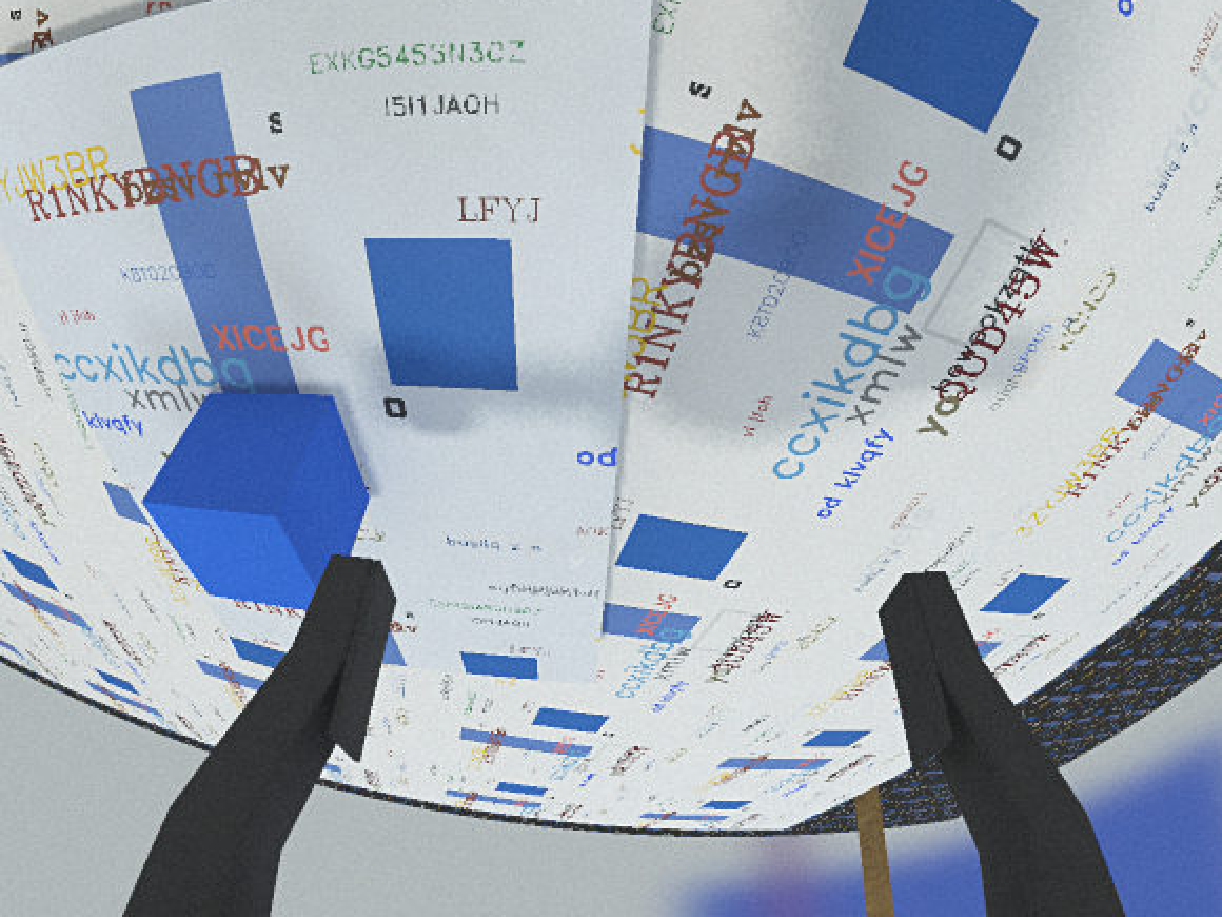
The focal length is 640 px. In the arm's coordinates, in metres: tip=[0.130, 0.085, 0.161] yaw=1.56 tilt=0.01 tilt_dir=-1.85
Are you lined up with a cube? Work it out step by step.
Cube: pixel (260, 496)
Going straight down, the gripper lands at: (642, 376)
Gap right in the image: about -0.075 m
Gap up in the image: about 0.007 m (as if seen from straight overhead; perspective puts the point's pixel below the landing spot)
Image right, in the arm's axes = (cos(yaw), sin(yaw)) = (cos(1.56), sin(1.56)) = (0.011, 1.000)
Image up, in the arm's axes = (-sin(yaw), cos(yaw)) = (-1.000, 0.011)
Move = gap right * image right + gap up * image up = -0.075 * (0.011, 1.000) + 0.007 * (-1.000, 0.011) = (-0.008, -0.075) m
New position = tip + move = (0.130, 0.085) + (-0.008, -0.075) = (0.122, 0.010) m
Length of the move = sqrt((-0.008)^2 + (-0.075)^2) = 0.075 m
Lined up (within 0.02 m)? 0.075 >= 0.02, so no
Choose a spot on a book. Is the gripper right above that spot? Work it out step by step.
Book: pixel (359, 264)
Going straight down, the gripper lands at: (642, 376)
Gap right in the image: about -0.056 m
Gap up in the image: about 0.040 m
Image right, in the arm's axes = (cos(yaw), sin(yaw)) = (cos(1.56), sin(1.56)) = (0.011, 1.000)
Image up, in the arm's axes = (-sin(yaw), cos(yaw)) = (-1.000, 0.011)
Move = gap right * image right + gap up * image up = -0.056 * (0.011, 1.000) + 0.040 * (-1.000, 0.011) = (-0.041, -0.056) m
New position = tip + move = (0.130, 0.085) + (-0.041, -0.056) = (0.089, 0.029) m
Length of the move = sqrt((-0.041)^2 + (-0.056)^2) = 0.069 m
Lined up (within 0.02 m)? 0.069 >= 0.02, so no
